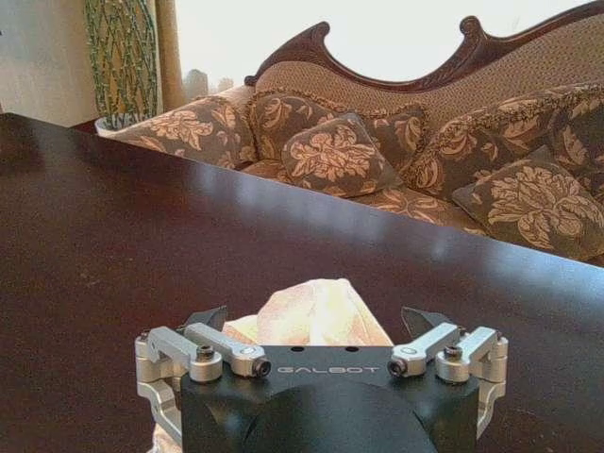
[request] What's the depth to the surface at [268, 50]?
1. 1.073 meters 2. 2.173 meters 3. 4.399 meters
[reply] 2.
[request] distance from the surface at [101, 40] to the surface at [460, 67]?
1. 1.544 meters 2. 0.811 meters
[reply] 1.
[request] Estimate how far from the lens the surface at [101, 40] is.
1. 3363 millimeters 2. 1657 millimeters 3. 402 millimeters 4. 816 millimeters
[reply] 2.
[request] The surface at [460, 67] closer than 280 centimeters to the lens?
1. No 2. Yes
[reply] 2.
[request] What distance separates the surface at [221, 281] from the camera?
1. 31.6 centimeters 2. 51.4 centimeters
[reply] 1.
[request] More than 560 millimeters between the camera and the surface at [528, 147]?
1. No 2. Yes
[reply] 2.
